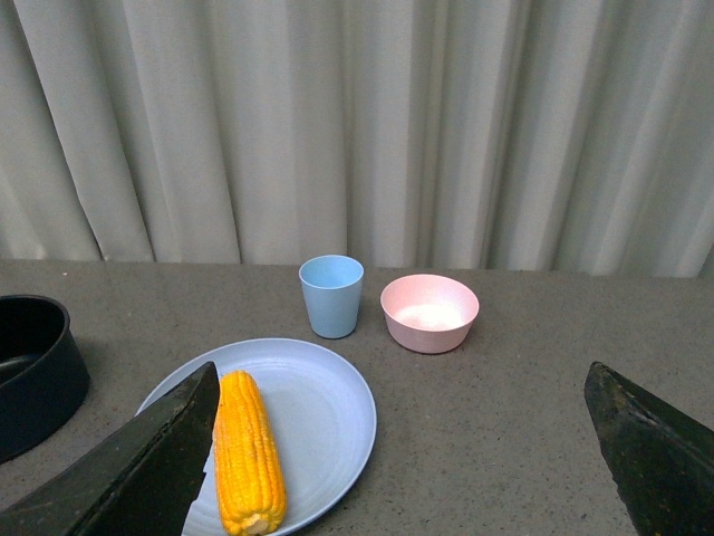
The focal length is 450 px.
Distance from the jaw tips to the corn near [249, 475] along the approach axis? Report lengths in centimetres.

Still 13.8 centimetres.

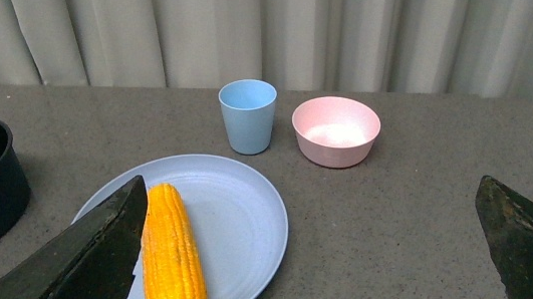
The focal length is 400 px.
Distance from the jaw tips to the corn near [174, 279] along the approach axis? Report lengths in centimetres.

Still 13.6 centimetres.

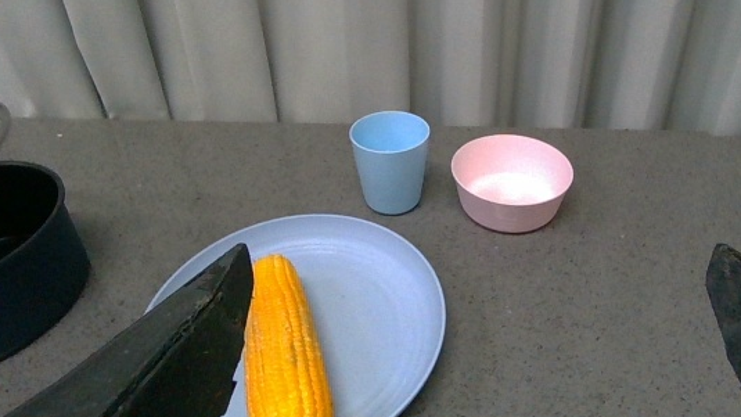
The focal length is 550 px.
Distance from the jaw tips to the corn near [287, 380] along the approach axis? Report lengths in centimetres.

Still 14.0 centimetres.

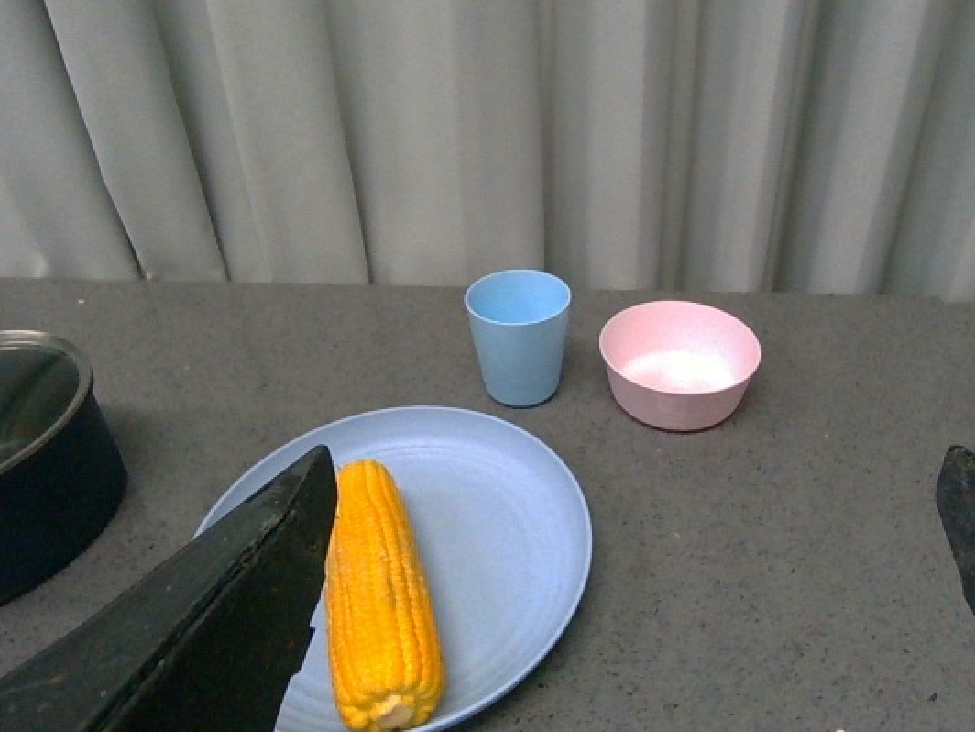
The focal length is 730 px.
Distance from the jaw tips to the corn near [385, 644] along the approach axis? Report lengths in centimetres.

Still 13.1 centimetres.

